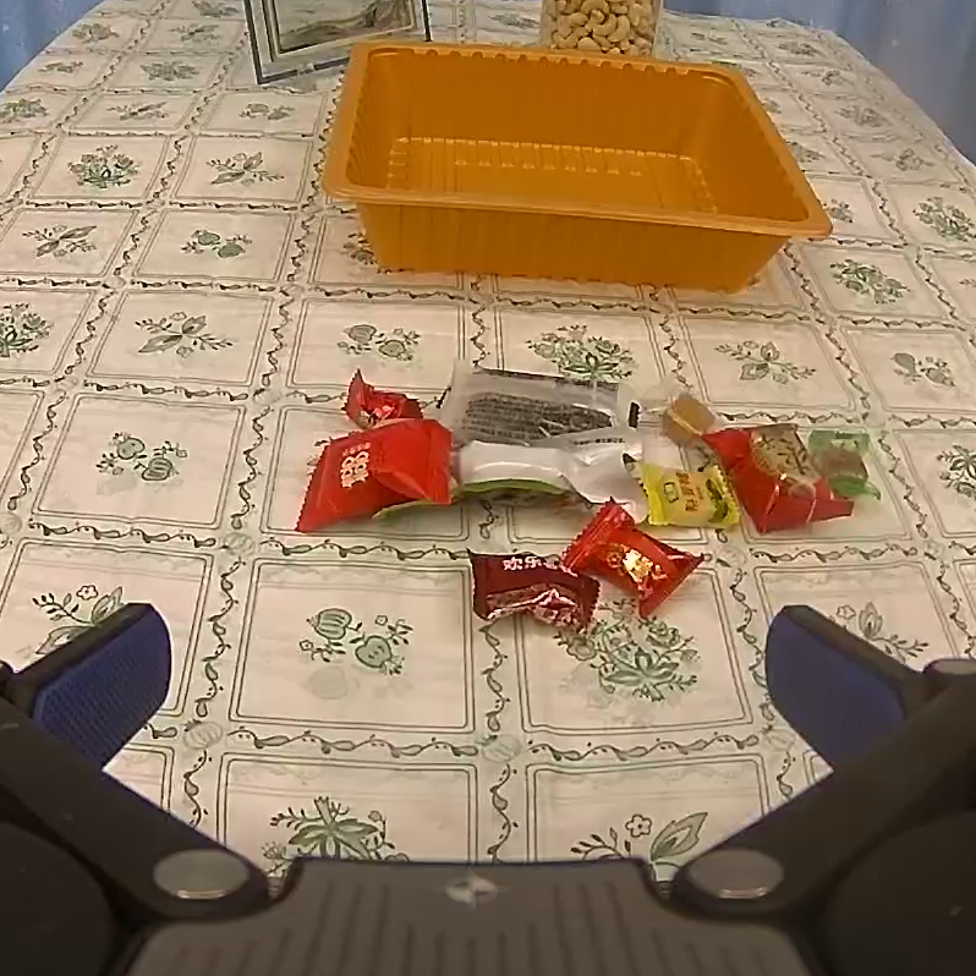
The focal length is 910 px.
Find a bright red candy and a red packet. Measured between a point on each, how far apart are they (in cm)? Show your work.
Bright red candy: pixel (631, 557), depth ≈ 33.9 cm
Red packet: pixel (372, 481), depth ≈ 34.5 cm
Offset across the image ≈ 10.3 cm
Depth offset = 34.5 - 33.9 = 0.6 cm
Total distance = √(offset across the image² + depth offset²) = √(10.3² + 0.6²) = 10.3 cm
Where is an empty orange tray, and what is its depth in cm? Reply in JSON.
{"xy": [570, 175], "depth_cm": 59.3}
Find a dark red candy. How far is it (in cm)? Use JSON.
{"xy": [531, 587], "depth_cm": 32.7}
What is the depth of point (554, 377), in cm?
40.9
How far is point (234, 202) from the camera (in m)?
0.544
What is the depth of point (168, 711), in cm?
29.1
